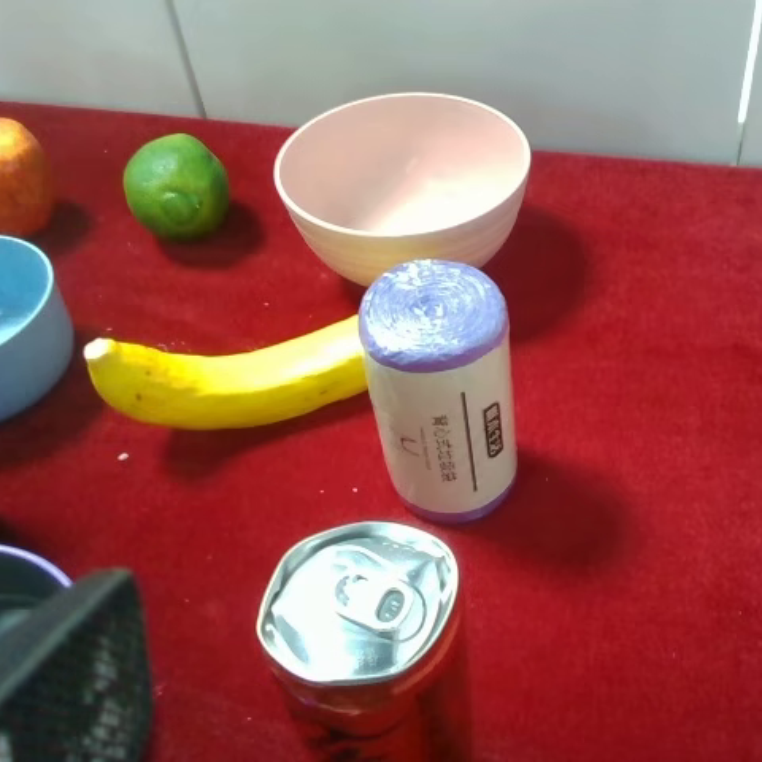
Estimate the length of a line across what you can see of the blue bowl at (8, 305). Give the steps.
True span ≈ 9.6 cm
Edges: (23, 242), (23, 408)
Span in the image = 408 - 242 = 166 px
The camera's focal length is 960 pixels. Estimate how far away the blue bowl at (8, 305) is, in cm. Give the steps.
Depth = focal length * true span / span in the image = 960 * 9.6 / 166 = 55.5 cm
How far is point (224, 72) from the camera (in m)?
0.737
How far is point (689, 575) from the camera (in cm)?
44.6
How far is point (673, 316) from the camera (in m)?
0.567
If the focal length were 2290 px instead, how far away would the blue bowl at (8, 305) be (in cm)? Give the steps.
Depth = focal length * true span / span in the image = 2290 * 9.6 / 166 = 132.4 cm
